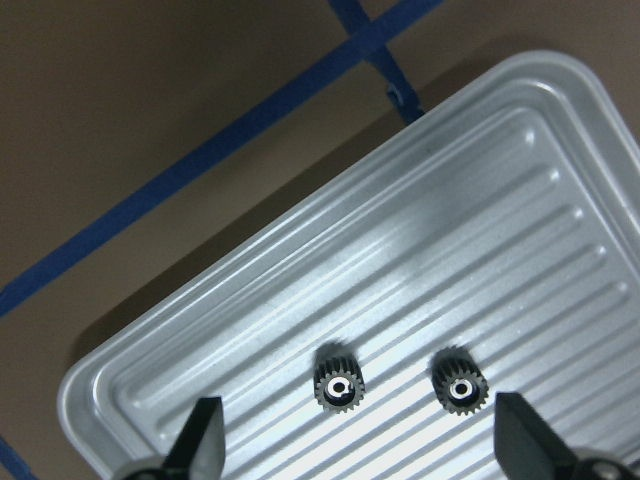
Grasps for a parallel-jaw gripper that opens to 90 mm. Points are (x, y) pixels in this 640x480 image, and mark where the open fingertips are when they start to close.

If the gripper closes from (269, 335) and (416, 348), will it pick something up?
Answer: No

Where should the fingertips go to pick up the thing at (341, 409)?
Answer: [[288, 381], [388, 379]]

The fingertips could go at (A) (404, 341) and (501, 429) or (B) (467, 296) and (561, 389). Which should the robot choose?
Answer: A

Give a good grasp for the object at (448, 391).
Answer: [[413, 405], [503, 358]]

